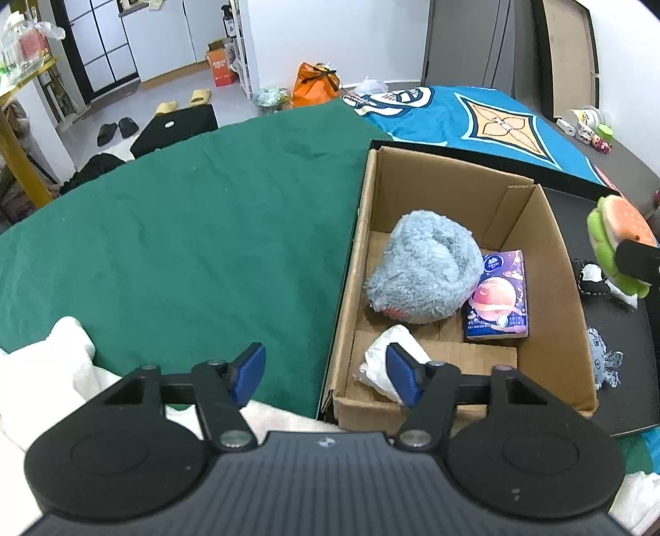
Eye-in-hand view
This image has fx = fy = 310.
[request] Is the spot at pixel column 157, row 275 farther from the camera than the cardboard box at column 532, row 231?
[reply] Yep.
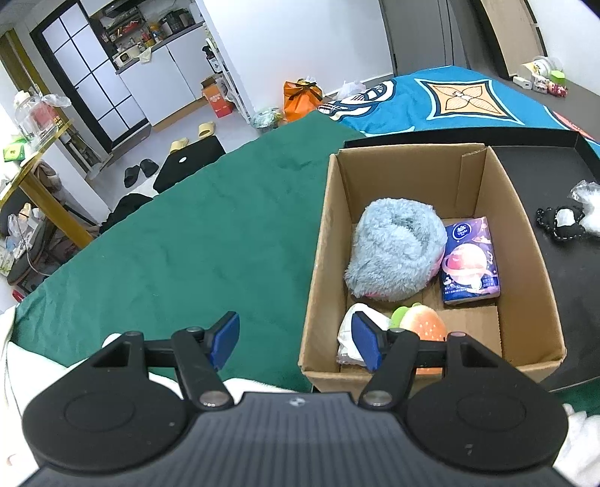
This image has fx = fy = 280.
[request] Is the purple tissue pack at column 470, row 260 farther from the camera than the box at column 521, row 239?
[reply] Yep.
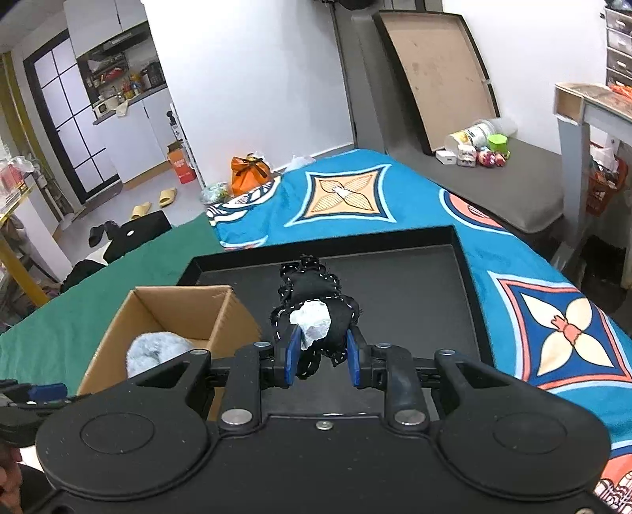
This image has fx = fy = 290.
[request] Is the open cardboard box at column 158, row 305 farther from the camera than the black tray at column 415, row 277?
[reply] Nope.
